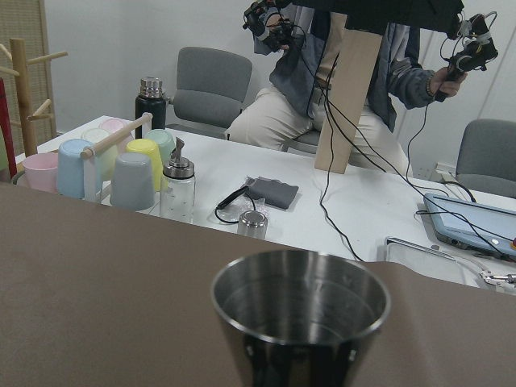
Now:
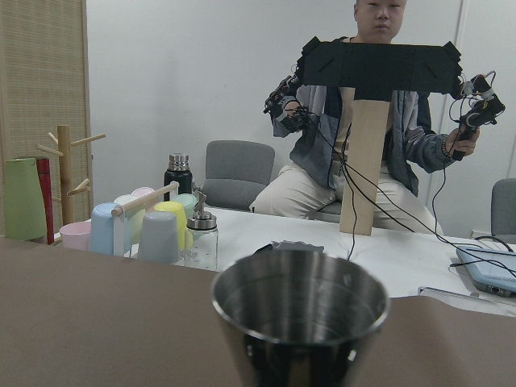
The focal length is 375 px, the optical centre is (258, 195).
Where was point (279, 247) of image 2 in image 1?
[254, 186]
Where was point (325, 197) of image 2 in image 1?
[302, 126]
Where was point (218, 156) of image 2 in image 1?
[191, 65]
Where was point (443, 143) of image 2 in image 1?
[427, 81]
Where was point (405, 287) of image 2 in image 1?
[372, 235]
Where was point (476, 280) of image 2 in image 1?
[438, 232]
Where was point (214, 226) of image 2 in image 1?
[192, 175]
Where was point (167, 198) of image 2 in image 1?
[139, 132]
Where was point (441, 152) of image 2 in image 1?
[424, 90]
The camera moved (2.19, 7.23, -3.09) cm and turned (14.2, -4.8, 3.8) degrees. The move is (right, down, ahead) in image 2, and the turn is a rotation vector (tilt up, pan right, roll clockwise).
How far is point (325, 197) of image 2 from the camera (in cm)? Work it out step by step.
Match in image 1: (302, 126)
Lens distortion: small
Corrected for the turn = (302, 126) rotated by (-14.2, 4.8, -3.8) degrees = (332, 216)
Shift in y = 216 − 197 = 19 px
Pixels from centre = 216 − 195 = 21 px
Depth = (focal length × move down − pixels from centre × move ahead) / shift = (375 × 7.23 − 21 × (-3.09)) / 19 = (2711.25 − (-64.89)) / 19 = 2776.14 / 19 = 146.1 cm
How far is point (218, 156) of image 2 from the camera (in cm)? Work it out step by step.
Match in image 1: (191, 65)
Lens distortion: small
Corrected for the turn = (191, 65) rotated by (-14.2, 4.8, -3.8) degrees = (221, 167)
Shift in y = 167 − 156 = 11 px
Pixels from centre = 167 − 195 = -28 px
Depth = (focal length × move down − pixels from centre × move ahead) / shift = (375 × 7.23 − (-28) × (-3.09)) / 11 = (2711.25 − 86.52) / 11 = 2624.73 / 11 = 238.6 cm
